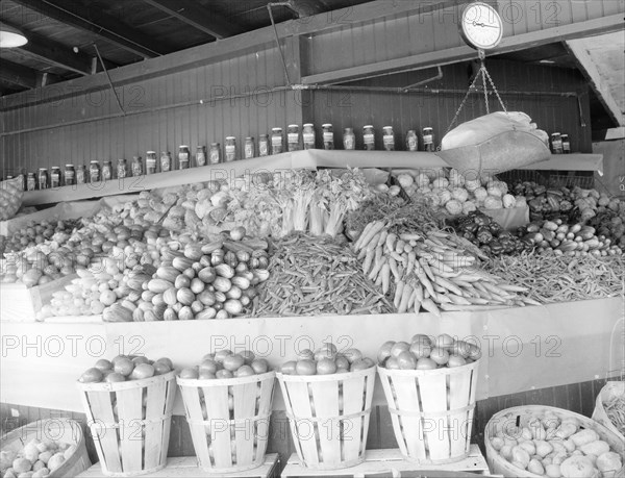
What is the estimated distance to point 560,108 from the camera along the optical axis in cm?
745

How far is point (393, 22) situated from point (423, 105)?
3.84ft

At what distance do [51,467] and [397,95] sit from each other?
484 centimetres

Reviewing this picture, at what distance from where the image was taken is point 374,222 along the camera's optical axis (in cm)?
436

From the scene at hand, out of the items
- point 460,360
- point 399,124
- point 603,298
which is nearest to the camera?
point 460,360

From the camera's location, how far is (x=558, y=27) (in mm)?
4758

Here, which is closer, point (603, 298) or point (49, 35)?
point (603, 298)

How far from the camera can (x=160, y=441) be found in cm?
340

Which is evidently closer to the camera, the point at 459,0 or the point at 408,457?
the point at 408,457

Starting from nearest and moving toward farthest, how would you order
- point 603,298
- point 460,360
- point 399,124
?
point 460,360, point 603,298, point 399,124

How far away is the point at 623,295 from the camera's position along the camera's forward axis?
14.4 ft

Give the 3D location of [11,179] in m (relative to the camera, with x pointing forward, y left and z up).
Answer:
(7.42, 3.78, 0.75)

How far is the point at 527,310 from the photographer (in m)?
3.94

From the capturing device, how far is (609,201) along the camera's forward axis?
6570 mm

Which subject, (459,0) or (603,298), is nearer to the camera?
(603,298)

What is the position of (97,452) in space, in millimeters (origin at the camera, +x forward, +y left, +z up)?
(3467, 1264, -1254)

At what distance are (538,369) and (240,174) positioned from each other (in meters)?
3.27

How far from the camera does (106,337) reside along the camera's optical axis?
3877mm

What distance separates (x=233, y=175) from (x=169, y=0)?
174 cm

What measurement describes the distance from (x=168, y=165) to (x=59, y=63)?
1.76 m

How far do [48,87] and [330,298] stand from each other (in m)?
5.78

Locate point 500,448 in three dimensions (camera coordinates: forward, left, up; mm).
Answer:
(3342, -1065, -1186)

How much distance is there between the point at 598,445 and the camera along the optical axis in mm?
3250
